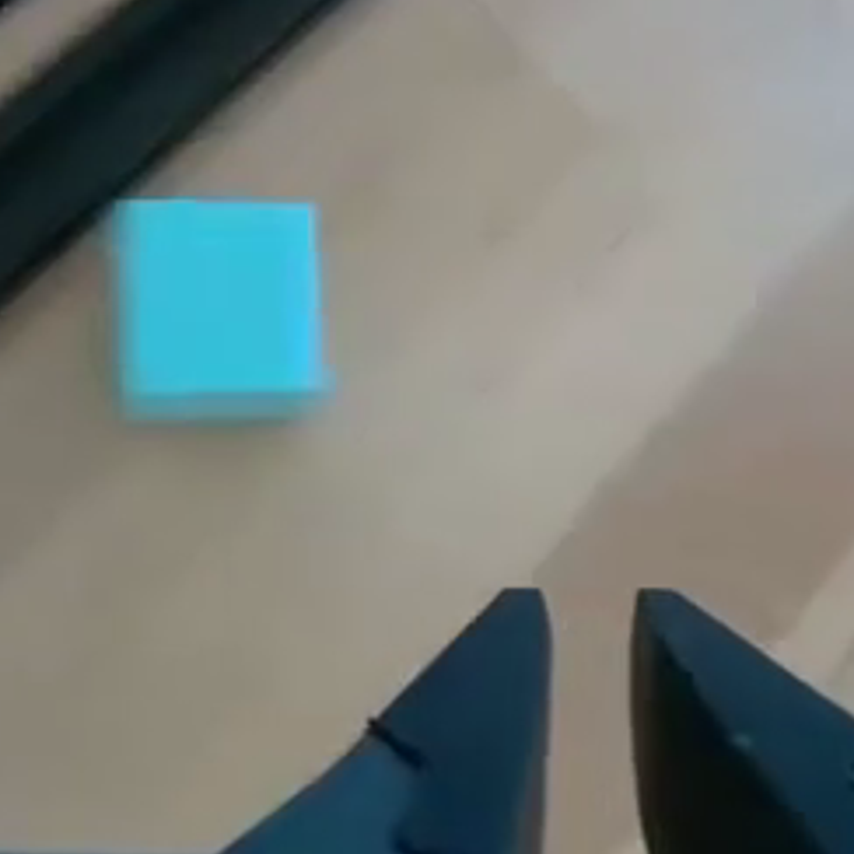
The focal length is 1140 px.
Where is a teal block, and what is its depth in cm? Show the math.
Position in the image: (222, 358)
Edges: (216, 201), (225, 417)
Apparent span = sqrt((225 - 216)^2 + (417 - 201)^2) = 216 px
Actual span: about 3.5 cm
Depth = focal length * actual span / apparent span = 1140 * 3.5 / 216 = 18.5 cm
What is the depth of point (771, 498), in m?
0.227
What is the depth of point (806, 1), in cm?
24.5
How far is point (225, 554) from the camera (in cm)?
19.7
